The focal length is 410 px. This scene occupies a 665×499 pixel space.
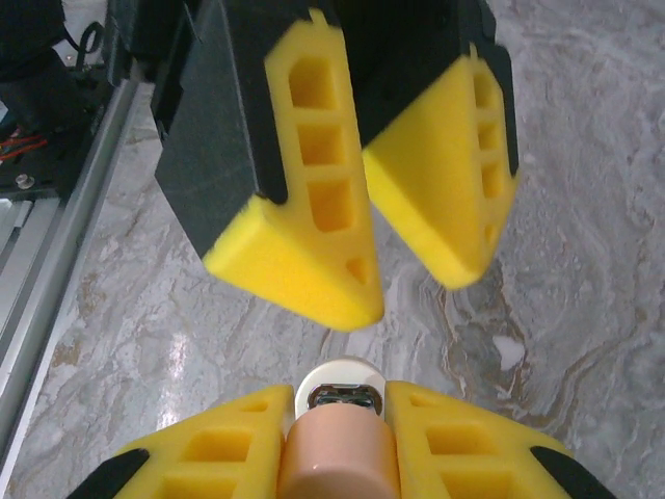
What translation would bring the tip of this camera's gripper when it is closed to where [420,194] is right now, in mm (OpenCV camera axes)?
(26, -52, 32)

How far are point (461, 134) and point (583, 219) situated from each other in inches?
9.74

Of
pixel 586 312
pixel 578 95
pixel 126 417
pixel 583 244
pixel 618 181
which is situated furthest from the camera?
pixel 578 95

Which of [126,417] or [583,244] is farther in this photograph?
[583,244]

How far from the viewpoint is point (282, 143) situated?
72 mm

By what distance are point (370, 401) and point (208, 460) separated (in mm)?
40

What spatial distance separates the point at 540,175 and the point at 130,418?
34.5 cm

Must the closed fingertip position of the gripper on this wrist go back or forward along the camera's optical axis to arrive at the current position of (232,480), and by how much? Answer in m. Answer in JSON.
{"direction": "back", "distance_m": 0.037}

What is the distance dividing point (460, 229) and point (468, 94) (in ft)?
0.12

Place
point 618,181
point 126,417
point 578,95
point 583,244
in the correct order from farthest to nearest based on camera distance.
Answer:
point 578,95
point 618,181
point 583,244
point 126,417

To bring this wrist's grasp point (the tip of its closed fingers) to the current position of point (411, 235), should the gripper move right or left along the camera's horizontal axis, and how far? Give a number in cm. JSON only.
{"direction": "right", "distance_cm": 2.4}

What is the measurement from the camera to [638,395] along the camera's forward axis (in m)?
0.23

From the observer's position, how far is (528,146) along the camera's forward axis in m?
0.35

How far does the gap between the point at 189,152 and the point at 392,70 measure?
0.07 m

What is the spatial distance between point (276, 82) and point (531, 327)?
24.2 cm

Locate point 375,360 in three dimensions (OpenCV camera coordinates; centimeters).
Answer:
(2.6, 6.8, 25.0)

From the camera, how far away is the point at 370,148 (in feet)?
0.46

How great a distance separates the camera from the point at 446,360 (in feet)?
0.81

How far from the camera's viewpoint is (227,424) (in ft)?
0.24

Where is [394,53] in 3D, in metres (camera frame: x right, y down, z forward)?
(0.019, -0.061, 0.125)

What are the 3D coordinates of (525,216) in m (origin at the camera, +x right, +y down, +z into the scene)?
(0.146, -0.025, 0.308)

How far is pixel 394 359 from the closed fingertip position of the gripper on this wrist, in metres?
0.16

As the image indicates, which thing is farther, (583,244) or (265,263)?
(583,244)

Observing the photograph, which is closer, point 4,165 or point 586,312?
point 586,312

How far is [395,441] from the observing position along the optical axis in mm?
78

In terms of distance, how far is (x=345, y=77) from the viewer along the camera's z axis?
82mm

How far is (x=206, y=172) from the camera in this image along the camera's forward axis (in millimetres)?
84
